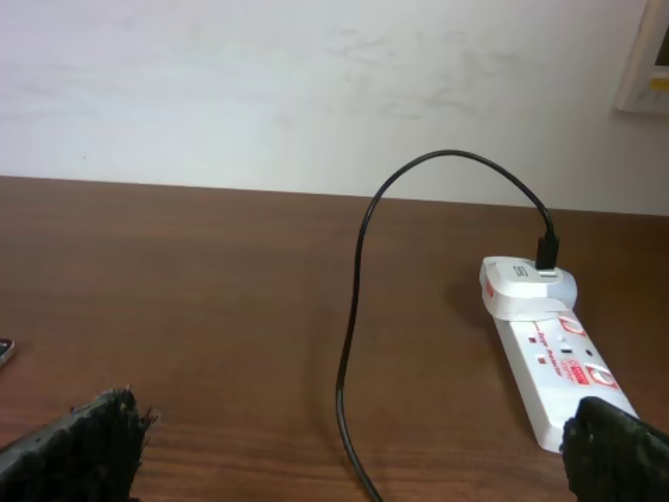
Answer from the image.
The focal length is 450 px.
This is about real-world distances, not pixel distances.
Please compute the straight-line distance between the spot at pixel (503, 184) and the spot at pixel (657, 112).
About 199mm.
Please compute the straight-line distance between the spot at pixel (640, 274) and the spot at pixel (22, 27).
About 757mm.
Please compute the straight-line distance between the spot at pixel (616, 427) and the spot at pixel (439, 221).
About 503mm.
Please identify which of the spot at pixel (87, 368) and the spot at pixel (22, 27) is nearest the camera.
The nearer one is the spot at pixel (87, 368).
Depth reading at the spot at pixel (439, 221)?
It's about 568mm away.
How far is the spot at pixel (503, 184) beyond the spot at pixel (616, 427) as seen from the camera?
It's 528mm deeper.
